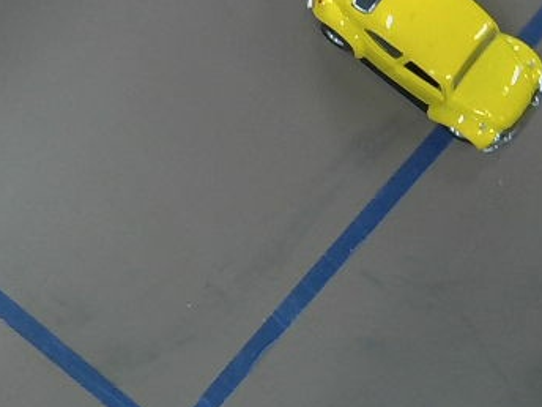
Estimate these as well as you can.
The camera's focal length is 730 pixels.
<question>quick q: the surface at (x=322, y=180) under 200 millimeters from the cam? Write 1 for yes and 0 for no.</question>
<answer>0</answer>
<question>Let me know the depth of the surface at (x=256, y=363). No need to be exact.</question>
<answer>346 millimeters</answer>
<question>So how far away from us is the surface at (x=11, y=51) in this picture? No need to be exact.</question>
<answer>318 millimeters</answer>
